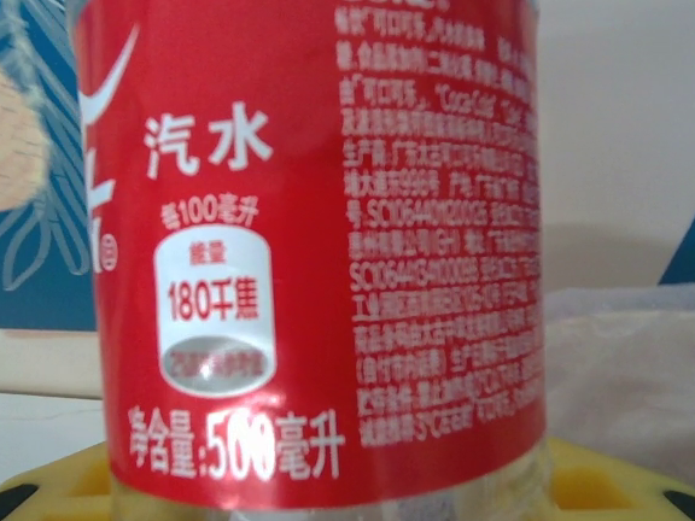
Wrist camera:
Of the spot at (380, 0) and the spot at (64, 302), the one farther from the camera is the spot at (64, 302).
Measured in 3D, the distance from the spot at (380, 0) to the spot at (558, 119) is 18 cm.
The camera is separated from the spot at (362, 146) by 6 cm.
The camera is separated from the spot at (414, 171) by 6 cm.
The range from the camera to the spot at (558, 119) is 21 cm.
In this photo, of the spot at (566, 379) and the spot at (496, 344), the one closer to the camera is the spot at (496, 344).
